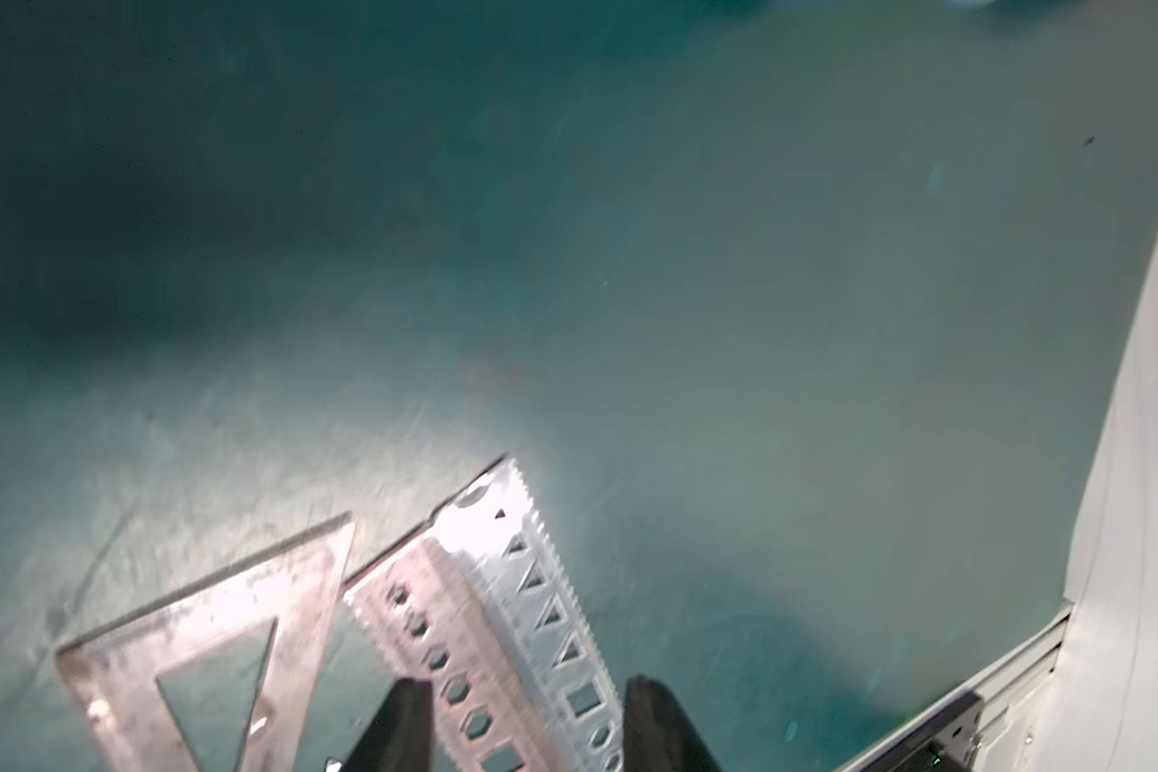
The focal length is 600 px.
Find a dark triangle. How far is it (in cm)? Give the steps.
Position in the image: (210, 690)
Edges: (161, 693), (251, 717)
Size in the image = √((251 − 161)² + (717 − 693)²) = 93 px
Actual size ≈ 2.3 cm
Depth = focal length × actual size ÷ size in the image = 600 × 2.3 ÷ 93 = 14.8 cm
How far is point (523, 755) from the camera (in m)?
0.22
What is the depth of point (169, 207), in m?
0.13
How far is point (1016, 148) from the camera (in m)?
0.32
